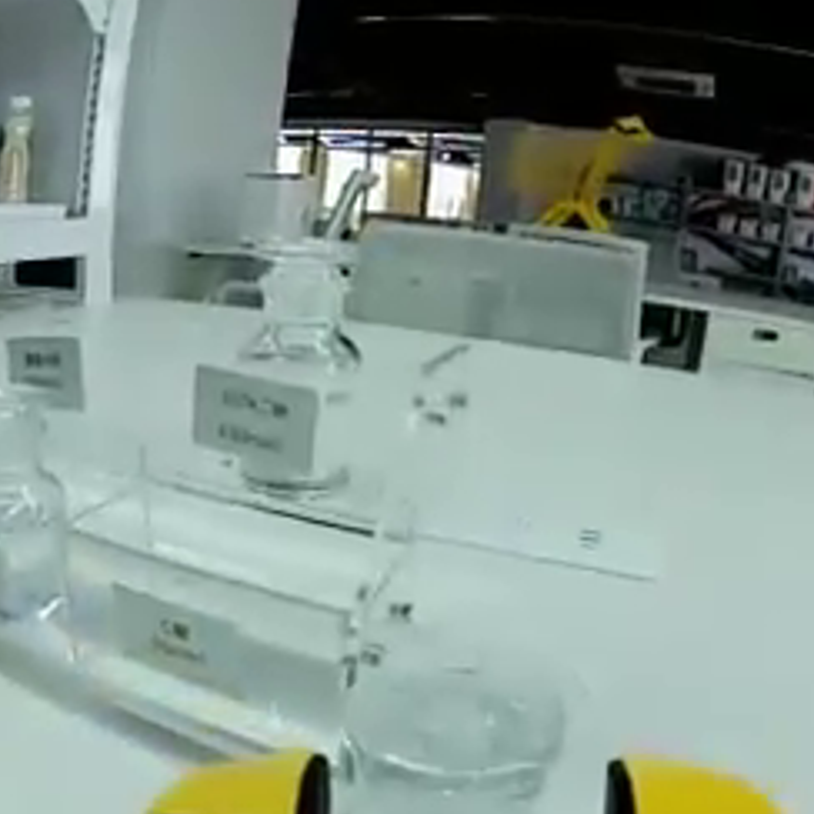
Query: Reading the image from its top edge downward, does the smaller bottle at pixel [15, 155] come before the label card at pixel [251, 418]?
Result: yes
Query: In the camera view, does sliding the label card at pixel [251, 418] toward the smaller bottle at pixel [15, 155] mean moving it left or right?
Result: left
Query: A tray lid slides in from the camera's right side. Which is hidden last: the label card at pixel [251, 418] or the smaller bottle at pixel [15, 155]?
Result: the smaller bottle
